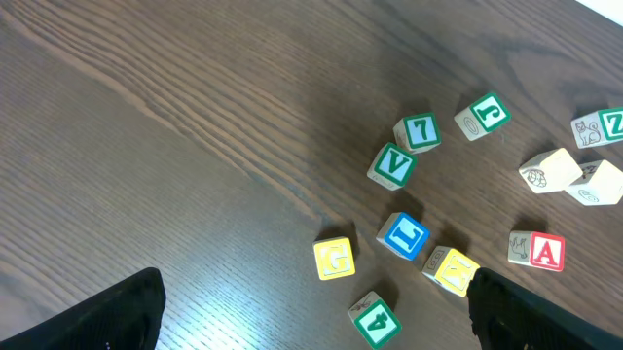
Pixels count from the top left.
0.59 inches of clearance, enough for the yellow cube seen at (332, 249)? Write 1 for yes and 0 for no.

0

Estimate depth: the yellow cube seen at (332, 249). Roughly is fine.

10 inches

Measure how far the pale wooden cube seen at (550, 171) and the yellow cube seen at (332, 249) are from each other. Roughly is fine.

8 inches

